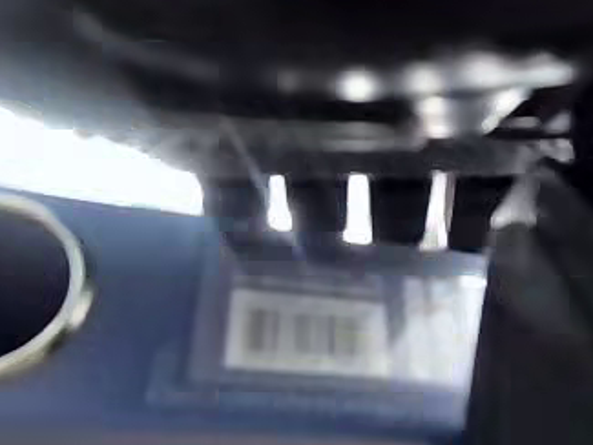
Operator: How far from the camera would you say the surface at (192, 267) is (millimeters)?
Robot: Close to 77 mm.
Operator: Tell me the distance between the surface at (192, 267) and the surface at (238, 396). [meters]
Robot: The distance is about 0.02 m.
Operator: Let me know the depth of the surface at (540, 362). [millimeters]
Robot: The camera is 56 mm from the surface at (540, 362).
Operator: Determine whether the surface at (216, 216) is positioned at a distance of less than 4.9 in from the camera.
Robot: Yep.
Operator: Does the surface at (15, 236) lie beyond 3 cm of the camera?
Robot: Yep.
